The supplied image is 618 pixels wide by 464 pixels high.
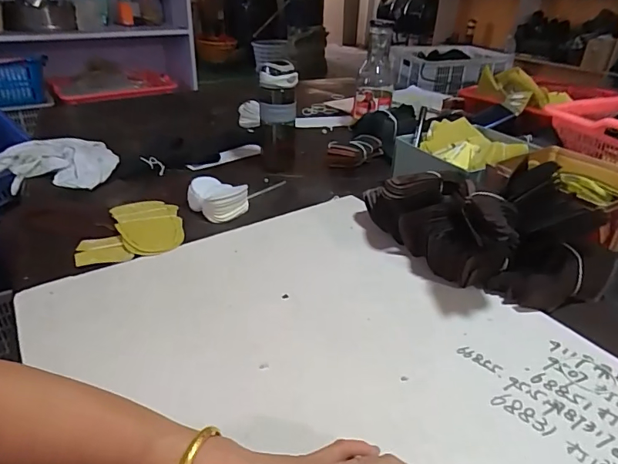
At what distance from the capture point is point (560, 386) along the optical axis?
1.570ft

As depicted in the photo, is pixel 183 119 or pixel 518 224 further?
pixel 183 119

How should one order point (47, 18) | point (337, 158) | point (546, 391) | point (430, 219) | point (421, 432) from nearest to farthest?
1. point (421, 432)
2. point (546, 391)
3. point (430, 219)
4. point (337, 158)
5. point (47, 18)

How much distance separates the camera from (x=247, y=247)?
2.301ft

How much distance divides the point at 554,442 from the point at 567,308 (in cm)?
23.9

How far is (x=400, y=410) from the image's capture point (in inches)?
17.80

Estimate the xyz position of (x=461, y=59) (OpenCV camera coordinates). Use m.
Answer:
(0.857, -0.965, 2.461)

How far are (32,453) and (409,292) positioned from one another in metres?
0.463

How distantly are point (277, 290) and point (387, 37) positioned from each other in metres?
0.882

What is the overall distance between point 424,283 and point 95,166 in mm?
733

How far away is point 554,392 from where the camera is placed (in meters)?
0.472

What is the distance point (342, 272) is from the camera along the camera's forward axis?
65.4cm

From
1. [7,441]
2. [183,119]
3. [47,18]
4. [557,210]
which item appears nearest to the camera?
[7,441]

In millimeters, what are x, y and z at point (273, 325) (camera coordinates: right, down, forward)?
(-46, 119, 559)

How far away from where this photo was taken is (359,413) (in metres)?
0.449

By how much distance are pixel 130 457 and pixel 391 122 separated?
1020mm

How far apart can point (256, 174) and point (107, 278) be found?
423 millimetres

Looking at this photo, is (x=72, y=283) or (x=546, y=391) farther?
(x=72, y=283)

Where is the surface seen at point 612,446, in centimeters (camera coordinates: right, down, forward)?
(29.0, 20.5, 42.0)

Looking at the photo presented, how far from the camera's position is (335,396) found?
46.4 cm

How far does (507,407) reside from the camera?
0.454m

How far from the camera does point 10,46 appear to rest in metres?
1.879

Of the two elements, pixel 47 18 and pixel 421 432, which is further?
pixel 47 18
